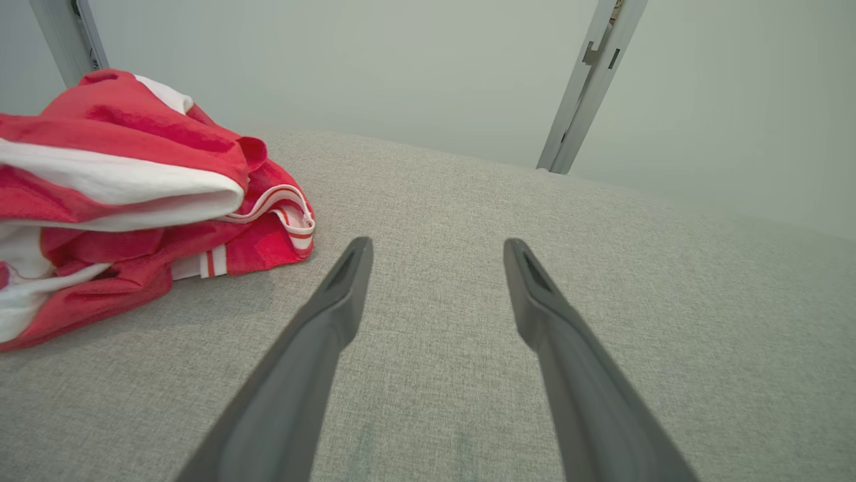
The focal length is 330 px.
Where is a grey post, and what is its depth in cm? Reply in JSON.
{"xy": [589, 88], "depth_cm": 60.4}
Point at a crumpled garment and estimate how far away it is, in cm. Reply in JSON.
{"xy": [134, 200], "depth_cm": 13.9}
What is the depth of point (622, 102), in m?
0.611
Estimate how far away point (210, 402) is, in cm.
16.2
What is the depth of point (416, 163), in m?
0.379
